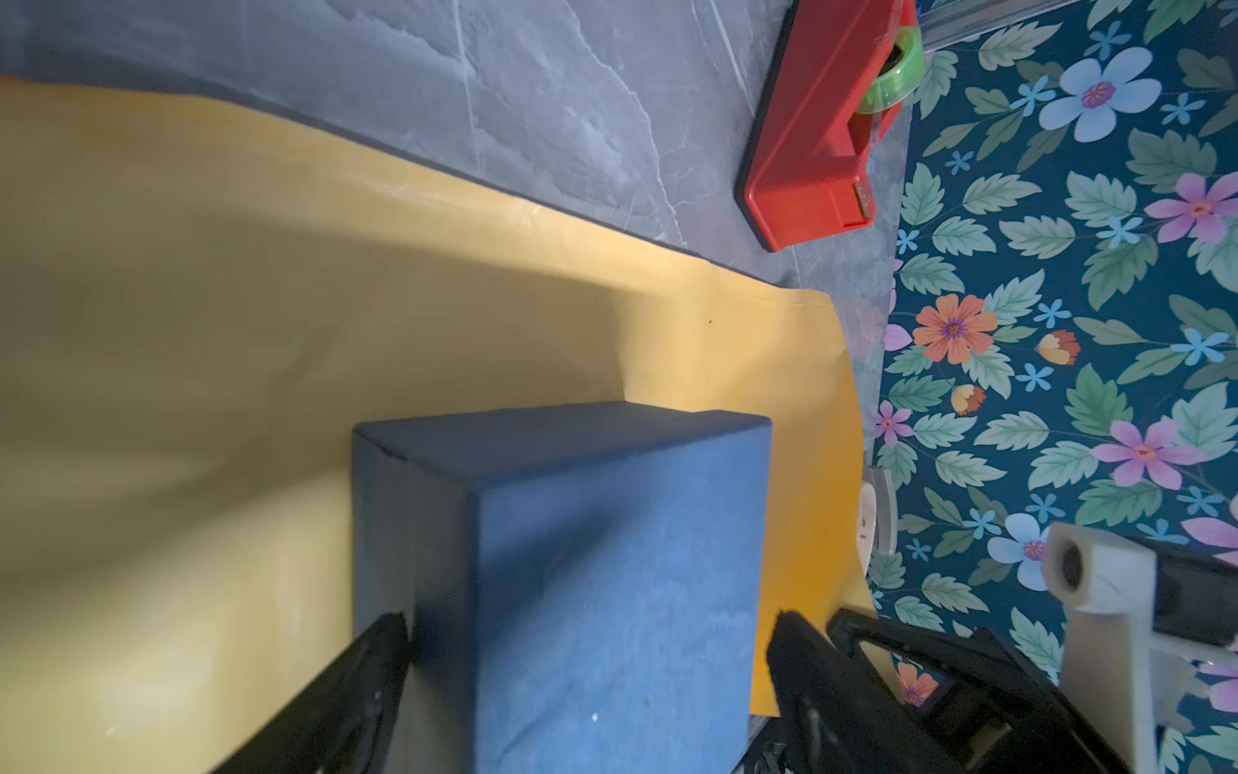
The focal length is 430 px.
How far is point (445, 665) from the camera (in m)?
0.088
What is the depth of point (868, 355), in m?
0.529
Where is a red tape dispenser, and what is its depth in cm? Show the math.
Position in the image: (848, 68)
Edges: (763, 102), (880, 137)
Span in pixels = √((880 − 763)² + (137 − 102)²) = 122 px
Physical span ≈ 7.5 cm
Depth = focal length × physical span / span in pixels = 430 × 7.5 / 122 = 26.4 cm
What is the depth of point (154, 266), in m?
0.097
